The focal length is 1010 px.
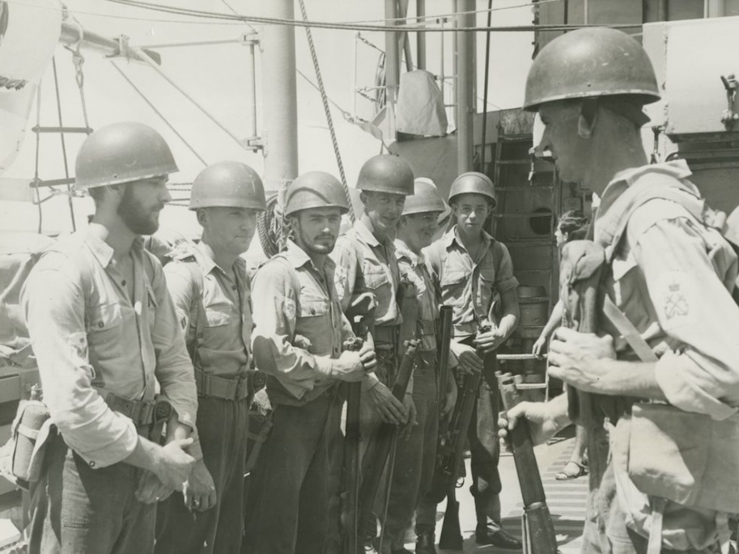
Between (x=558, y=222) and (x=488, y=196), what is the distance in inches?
106

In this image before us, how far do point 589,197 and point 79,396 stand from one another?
323 inches

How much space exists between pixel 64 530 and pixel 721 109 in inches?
193

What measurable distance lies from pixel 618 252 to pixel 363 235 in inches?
149

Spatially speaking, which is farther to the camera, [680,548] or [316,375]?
[316,375]

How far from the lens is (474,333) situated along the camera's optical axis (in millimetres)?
7621

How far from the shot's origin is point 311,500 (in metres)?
5.63

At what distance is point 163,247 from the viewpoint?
5398 millimetres

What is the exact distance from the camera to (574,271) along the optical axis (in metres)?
2.96

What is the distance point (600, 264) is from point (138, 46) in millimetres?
10048

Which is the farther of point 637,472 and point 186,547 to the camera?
point 186,547

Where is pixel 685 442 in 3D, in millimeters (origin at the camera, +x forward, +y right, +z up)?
(2789, 871, -458)

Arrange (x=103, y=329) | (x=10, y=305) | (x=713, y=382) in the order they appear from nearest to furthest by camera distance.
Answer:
(x=713, y=382)
(x=103, y=329)
(x=10, y=305)

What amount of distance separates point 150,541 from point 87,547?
16.4 inches

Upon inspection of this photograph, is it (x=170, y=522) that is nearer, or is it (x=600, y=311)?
(x=600, y=311)

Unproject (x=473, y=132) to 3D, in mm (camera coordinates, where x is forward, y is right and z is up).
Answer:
(13258, 1369, 1899)

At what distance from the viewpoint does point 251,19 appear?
26.2 ft

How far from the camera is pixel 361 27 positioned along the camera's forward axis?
331 inches

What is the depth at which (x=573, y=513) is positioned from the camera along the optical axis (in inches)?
304

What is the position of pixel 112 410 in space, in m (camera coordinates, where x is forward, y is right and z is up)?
(3.76, -0.96, -0.50)

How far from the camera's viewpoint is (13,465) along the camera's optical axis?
3781 mm

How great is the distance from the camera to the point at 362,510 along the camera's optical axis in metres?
5.89

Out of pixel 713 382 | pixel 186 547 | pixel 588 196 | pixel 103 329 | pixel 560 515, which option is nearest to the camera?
pixel 713 382
